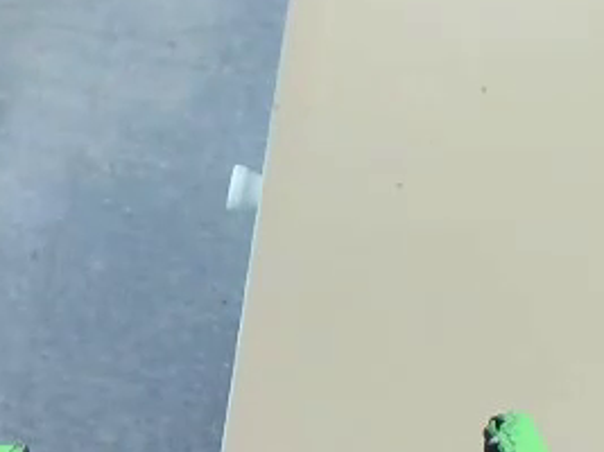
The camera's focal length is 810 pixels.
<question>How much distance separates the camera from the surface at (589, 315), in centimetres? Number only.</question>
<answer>46.5</answer>
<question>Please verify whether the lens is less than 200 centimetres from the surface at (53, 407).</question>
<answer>yep</answer>
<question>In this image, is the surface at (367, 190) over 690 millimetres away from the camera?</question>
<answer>nope</answer>
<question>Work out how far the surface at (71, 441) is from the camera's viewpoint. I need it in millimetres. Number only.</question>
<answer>1317</answer>
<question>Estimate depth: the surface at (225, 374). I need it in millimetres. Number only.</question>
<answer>1389</answer>
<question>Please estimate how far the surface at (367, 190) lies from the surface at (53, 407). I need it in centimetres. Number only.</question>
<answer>103.6</answer>
